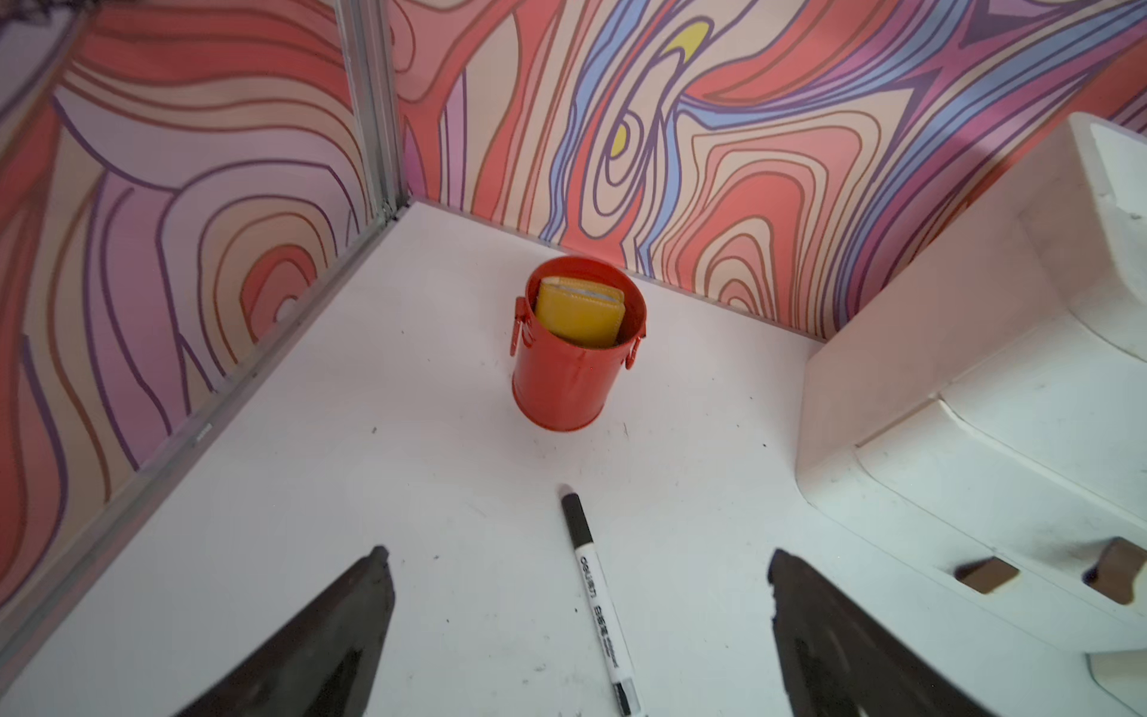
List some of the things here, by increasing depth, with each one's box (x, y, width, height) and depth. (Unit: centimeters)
1. black and white marker: [559, 484, 87, 233], 25.6 cm
2. red metal bucket: [510, 257, 136, 174], 31.2 cm

